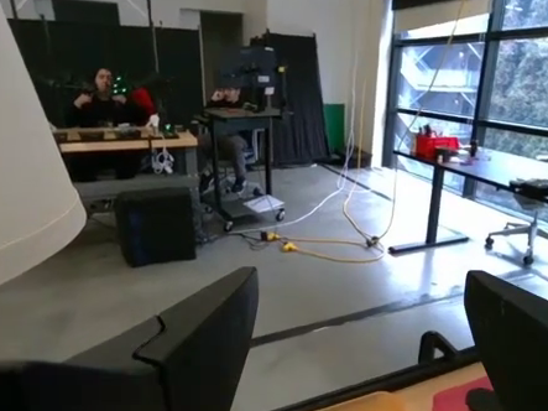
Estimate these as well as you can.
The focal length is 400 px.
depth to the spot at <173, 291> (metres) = 2.57
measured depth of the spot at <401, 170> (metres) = 5.11
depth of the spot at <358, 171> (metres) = 5.28
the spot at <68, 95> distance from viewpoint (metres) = 3.37
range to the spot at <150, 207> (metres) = 2.77
